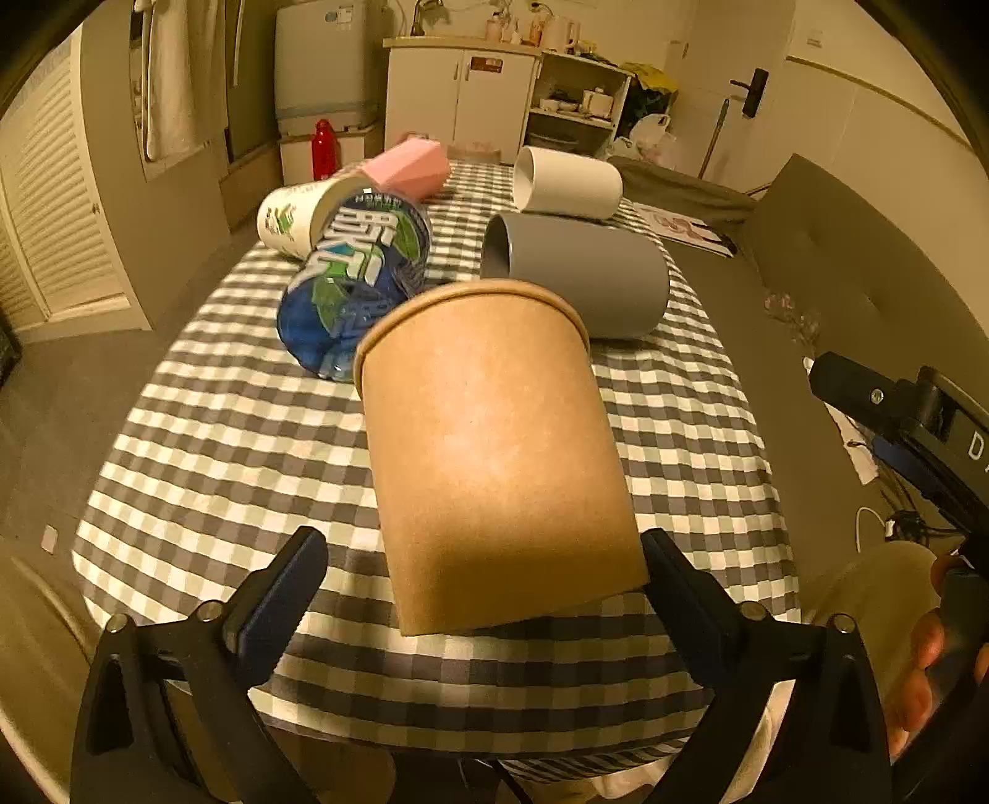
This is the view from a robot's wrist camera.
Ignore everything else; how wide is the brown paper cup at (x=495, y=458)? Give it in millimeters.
Roughly 66 mm.
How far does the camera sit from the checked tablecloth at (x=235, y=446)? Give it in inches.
Roughly 6.1 in.
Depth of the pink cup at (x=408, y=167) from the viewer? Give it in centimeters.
Roughly 28.2 cm.
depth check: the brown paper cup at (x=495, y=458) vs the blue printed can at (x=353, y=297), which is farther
The blue printed can.
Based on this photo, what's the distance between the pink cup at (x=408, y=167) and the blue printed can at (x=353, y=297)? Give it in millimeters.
Roughly 226 mm.
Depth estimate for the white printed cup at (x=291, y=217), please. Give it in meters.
Roughly 0.200 m.
